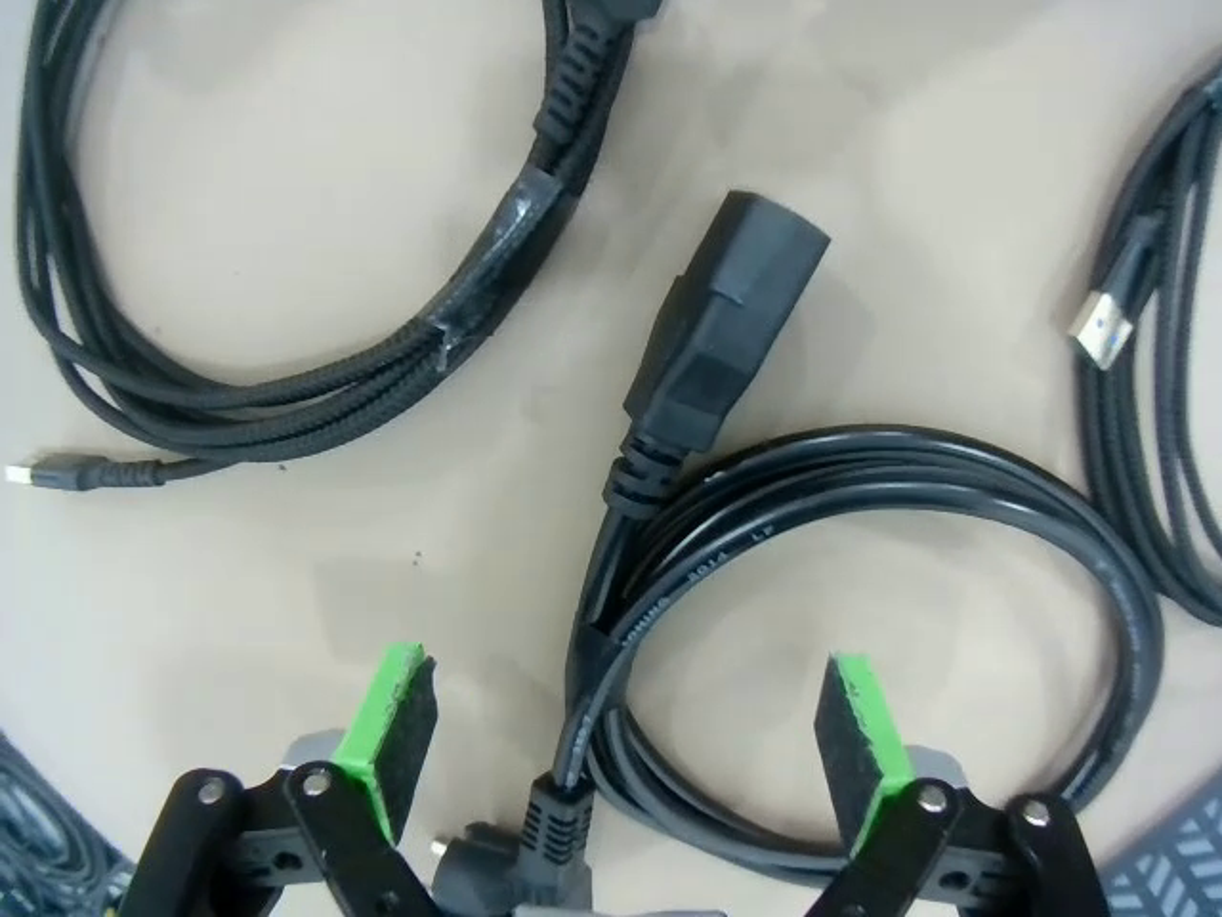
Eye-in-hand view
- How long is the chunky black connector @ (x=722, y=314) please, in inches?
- 1.8 in.
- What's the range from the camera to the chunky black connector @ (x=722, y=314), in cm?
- 11.1 cm.
